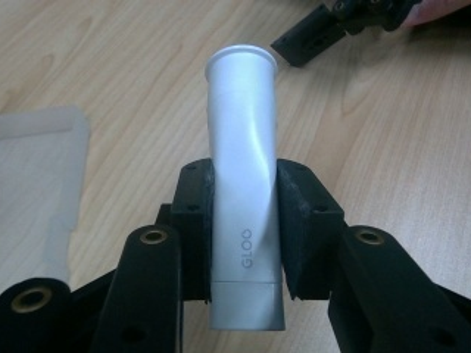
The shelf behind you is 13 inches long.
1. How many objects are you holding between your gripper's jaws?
Just one
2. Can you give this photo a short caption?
A robot gripper holds a white GLOO tube above a light wood-grain surface.
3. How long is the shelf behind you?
13 inches
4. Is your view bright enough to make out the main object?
Yes, it's well lit
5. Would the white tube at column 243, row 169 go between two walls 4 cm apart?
yes
